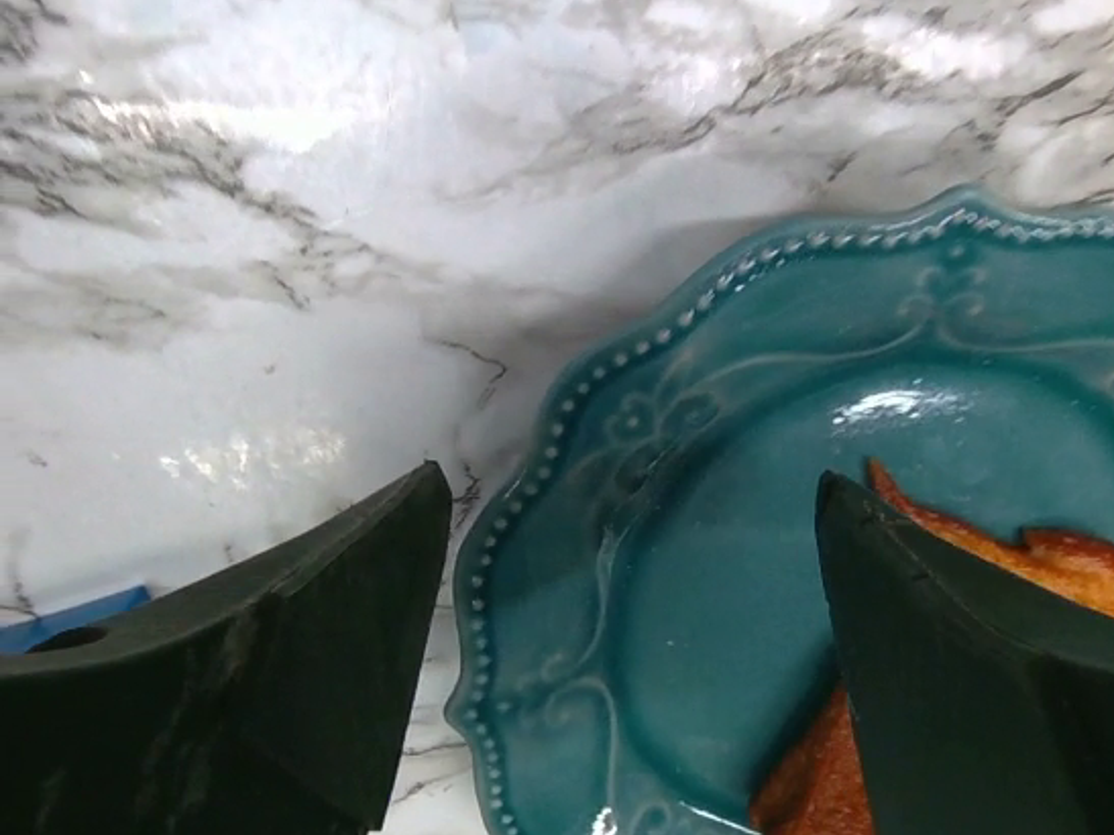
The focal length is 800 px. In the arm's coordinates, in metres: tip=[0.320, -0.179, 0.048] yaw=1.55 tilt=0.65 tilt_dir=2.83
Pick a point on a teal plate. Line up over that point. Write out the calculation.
Teal plate: at (1043, 371)
Where the gripper would land: (615, 476)
Error right in the picture ≈ 0.094 m
Error up in the picture ≈ 0.017 m
Picture right, in the arm's axes = (cos(yaw), sin(yaw)) = (cos(1.55), sin(1.55)) = (0.021, 1.000)
Picture up, in the arm's axes = (-sin(yaw), cos(yaw)) = (-1.000, 0.021)
Move = error right · picture right + error up · picture up = 0.094 · (0.021, 1.000) + 0.017 · (-1.000, 0.021) = (-0.015, 0.094) m
New position = tip + move = (0.320, -0.179) + (-0.015, 0.094) = (0.305, -0.085) m
Length of the move = √((-0.015)² + 0.094²) = 0.095 m
Lined up before the move (within 0.02 m)? 0.095 ≥ 0.02, so no
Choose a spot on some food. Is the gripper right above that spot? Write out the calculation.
Food: at (811, 819)
Where the gripper would land: (615, 476)
Error right in the picture ≈ 0.044 m
Error up in the picture ≈ -0.086 m
Picture right, in the arm's axes = (cos(yaw), sin(yaw)) = (cos(1.55), sin(1.55)) = (0.021, 1.000)
Picture up, in the arm's axes = (-sin(yaw), cos(yaw)) = (-1.000, 0.021)
Move = error right · picture right + error up · picture up = 0.044 · (0.021, 1.000) + (-0.086) · (-1.000, 0.021) = (0.087, 0.042) m
New position = tip + move = (0.320, -0.179) + (0.087, 0.042) = (0.407, -0.137) m
Length of the move = √(0.087² + 0.042²) = 0.097 m
Lined up (within 0.02 m)? 0.097 ≥ 0.02, so no
